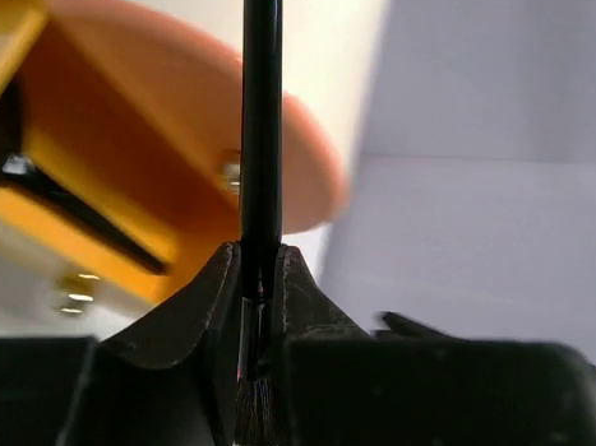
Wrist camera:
measured depth of point x=511, y=190:
33.9 inches
camera range to point x=298, y=87:
8.4 inches
depth margin point x=147, y=73 over point x=230, y=289:
4.0 inches
d(point x=298, y=87, point x=69, y=3):
3.7 inches
distance from point x=230, y=289 to point x=161, y=12:
5.0 inches
point x=595, y=1 → point x=147, y=73 length:
20.2 inches
distance from camera to point x=161, y=12:
7.2 inches
closest between point x=595, y=1 and point x=69, y=3:
point x=69, y=3
